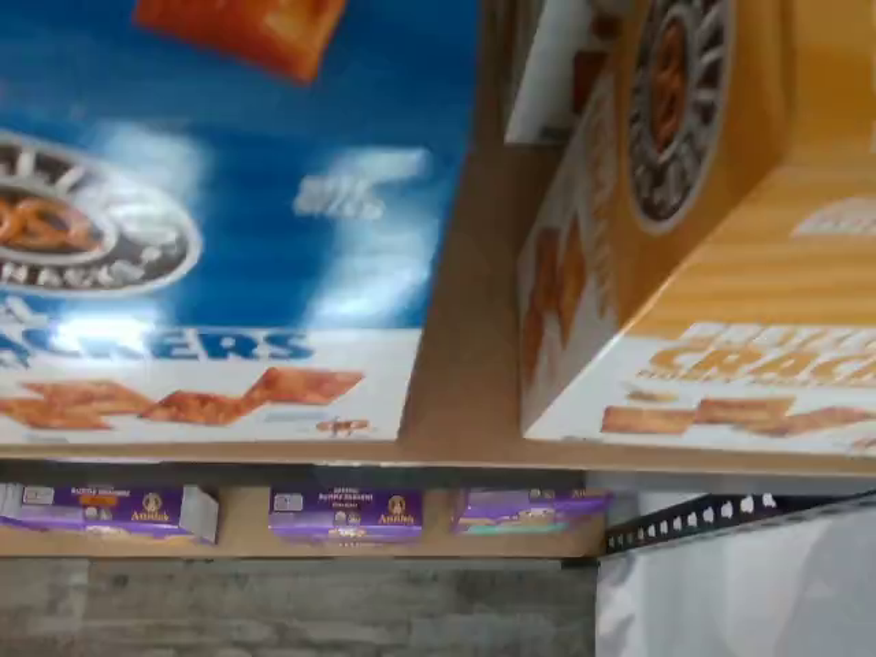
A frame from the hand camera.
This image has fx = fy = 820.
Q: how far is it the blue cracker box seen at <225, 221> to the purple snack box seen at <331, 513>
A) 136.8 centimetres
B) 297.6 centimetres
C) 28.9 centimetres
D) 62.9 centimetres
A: D
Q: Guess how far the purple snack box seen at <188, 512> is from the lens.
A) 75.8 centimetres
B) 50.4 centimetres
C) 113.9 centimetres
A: A
